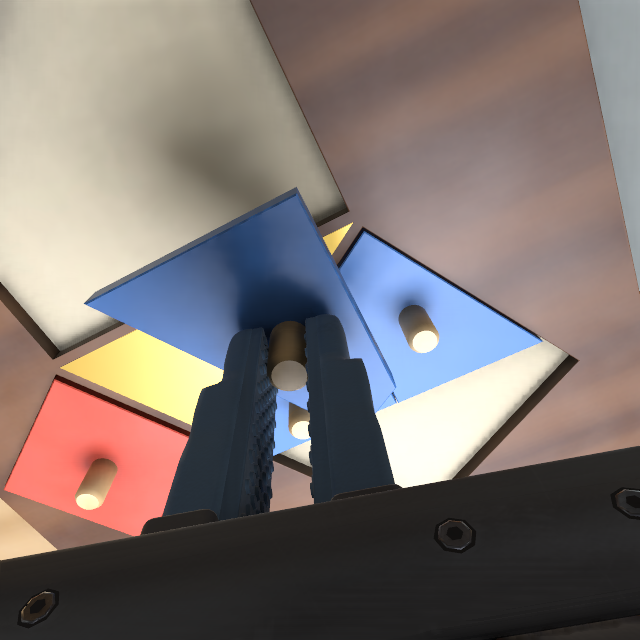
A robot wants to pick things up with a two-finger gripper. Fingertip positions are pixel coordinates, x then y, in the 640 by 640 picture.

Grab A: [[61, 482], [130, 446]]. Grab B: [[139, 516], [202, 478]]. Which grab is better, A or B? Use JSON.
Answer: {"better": "A", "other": "misses"}

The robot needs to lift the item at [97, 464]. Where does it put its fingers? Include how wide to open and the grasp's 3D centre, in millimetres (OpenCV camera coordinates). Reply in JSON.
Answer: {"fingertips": [[44, 455], [157, 488]], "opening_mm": 56, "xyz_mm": [-109, 76, 241]}

